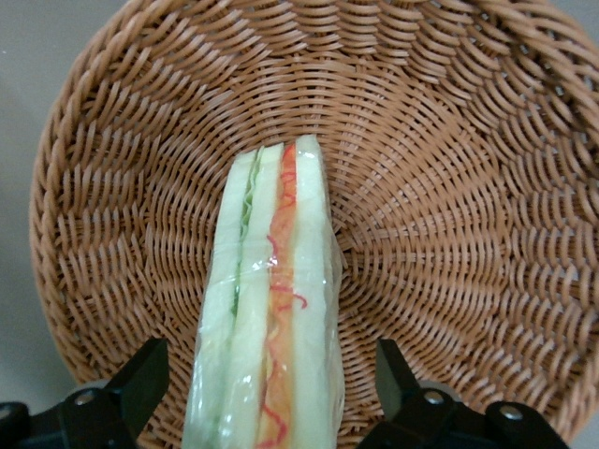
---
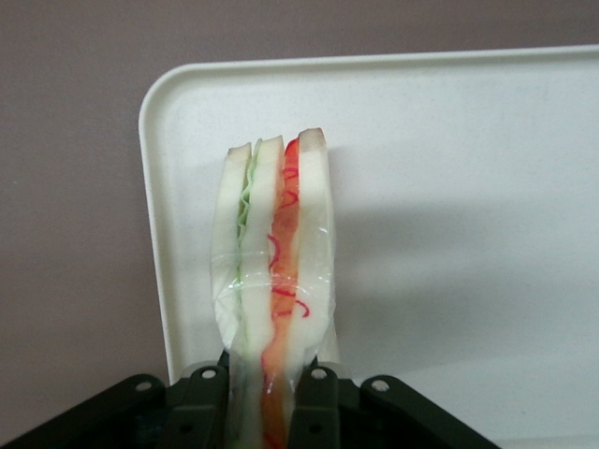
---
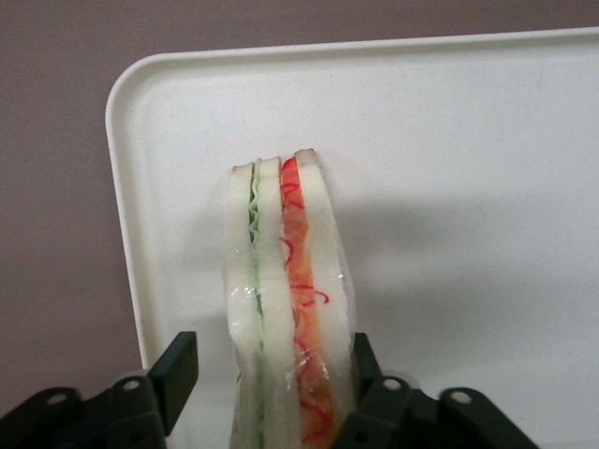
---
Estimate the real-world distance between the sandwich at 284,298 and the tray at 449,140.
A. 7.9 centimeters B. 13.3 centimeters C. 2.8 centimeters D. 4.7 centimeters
B

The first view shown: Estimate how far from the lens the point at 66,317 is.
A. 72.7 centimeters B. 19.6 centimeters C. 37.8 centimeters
B

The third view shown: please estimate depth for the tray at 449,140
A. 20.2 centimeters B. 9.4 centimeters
A

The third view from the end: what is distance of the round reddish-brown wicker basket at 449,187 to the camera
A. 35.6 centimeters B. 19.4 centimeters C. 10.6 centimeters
B

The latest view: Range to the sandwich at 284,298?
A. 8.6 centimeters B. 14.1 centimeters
B

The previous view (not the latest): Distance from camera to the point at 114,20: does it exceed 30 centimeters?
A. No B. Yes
A

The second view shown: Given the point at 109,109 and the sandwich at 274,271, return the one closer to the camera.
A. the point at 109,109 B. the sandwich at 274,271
B

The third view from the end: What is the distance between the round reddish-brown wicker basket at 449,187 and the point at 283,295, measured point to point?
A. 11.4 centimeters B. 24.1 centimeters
A

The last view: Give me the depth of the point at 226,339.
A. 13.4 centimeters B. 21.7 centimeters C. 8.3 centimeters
B

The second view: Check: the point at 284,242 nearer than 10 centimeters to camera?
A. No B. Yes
A

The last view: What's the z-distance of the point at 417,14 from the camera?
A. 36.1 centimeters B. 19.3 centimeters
B

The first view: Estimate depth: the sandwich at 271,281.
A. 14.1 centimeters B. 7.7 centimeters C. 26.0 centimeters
A

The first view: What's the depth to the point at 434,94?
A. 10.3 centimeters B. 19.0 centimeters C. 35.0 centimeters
B

